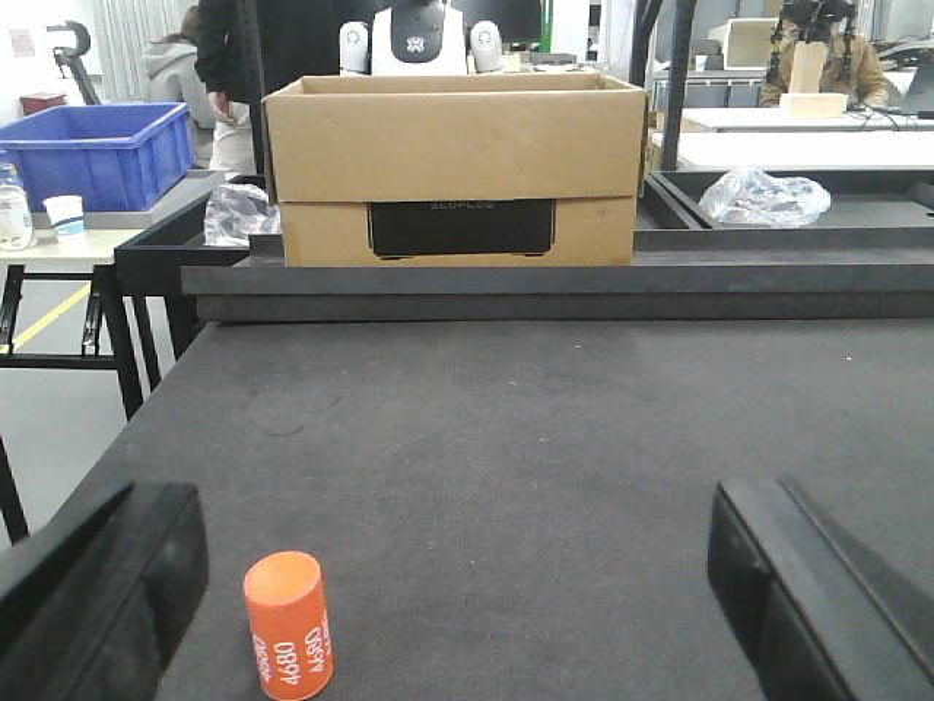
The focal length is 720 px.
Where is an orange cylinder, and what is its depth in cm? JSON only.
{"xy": [288, 627], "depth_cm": 42.1}
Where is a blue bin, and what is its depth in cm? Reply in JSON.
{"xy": [102, 151], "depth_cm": 142.7}
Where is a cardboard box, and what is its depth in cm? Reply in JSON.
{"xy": [456, 167], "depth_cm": 89.3}
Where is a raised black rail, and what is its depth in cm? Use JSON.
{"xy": [555, 285], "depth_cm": 93.1}
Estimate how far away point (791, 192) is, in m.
1.617
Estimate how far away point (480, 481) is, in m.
0.645
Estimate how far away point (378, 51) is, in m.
1.998
